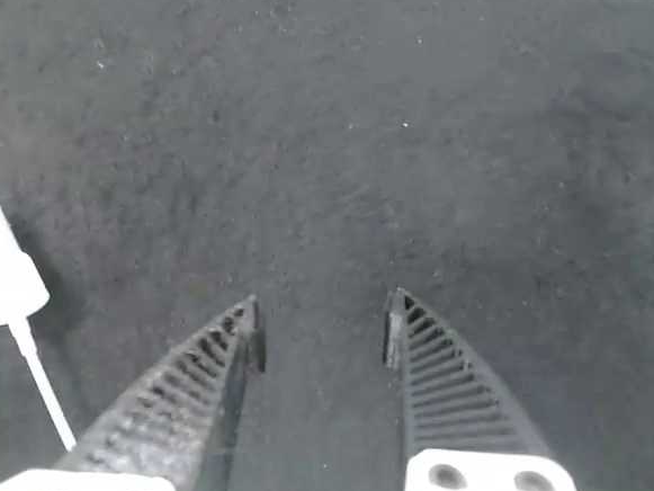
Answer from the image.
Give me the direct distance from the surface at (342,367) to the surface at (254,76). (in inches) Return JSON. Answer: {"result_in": 4.6}
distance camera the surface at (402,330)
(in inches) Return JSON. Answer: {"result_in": 4.6}
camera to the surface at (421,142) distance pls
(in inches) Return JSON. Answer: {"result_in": 7.6}
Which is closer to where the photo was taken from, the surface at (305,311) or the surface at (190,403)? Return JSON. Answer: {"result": "surface at (190,403)"}
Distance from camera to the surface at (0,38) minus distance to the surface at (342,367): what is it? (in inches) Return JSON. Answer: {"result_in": 1.2}
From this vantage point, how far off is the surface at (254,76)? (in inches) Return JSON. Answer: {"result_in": 7.9}
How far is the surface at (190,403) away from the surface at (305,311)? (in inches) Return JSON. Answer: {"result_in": 3.5}
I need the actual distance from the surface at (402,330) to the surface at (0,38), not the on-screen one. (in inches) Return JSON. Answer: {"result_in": 8.1}
